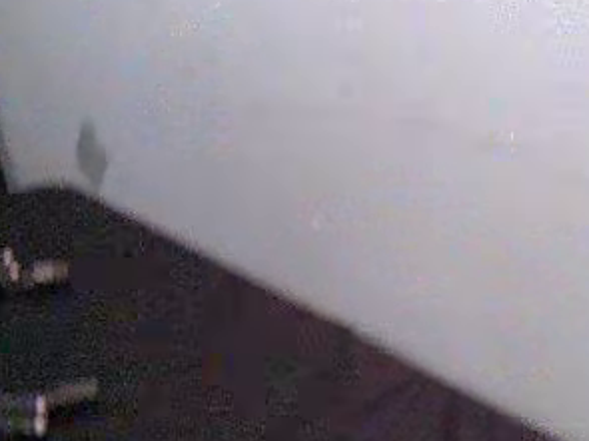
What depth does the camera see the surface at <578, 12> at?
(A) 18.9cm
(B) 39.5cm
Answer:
(B) 39.5cm
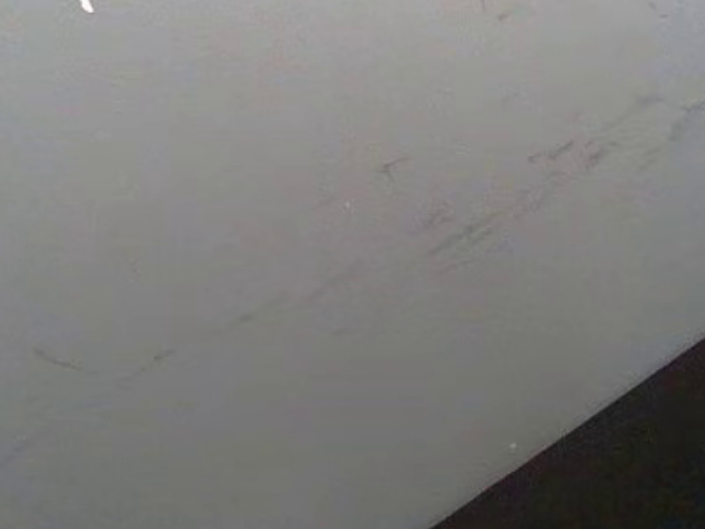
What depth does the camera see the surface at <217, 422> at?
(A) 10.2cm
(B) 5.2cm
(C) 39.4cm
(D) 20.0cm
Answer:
(C) 39.4cm
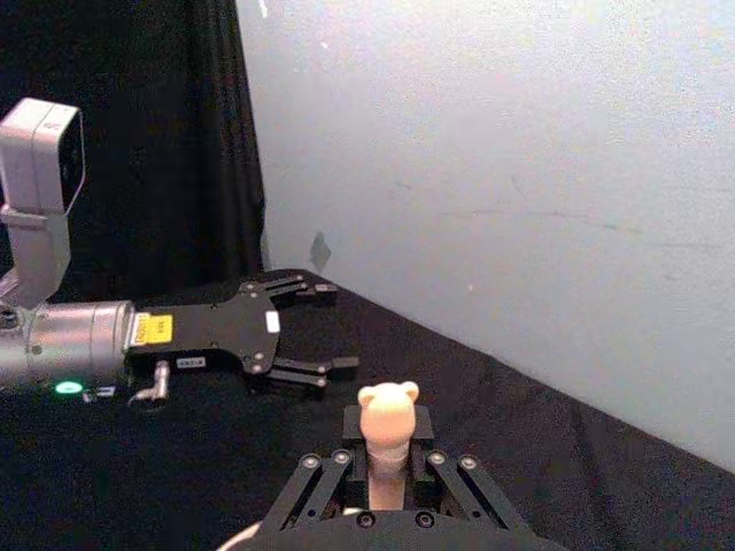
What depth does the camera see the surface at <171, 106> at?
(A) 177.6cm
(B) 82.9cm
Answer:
(B) 82.9cm
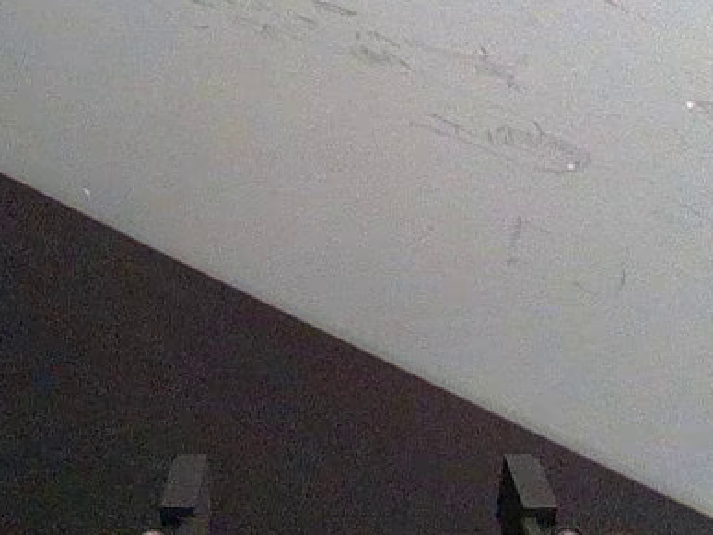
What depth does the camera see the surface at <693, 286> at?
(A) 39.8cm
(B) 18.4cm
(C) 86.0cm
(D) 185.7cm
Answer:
(A) 39.8cm
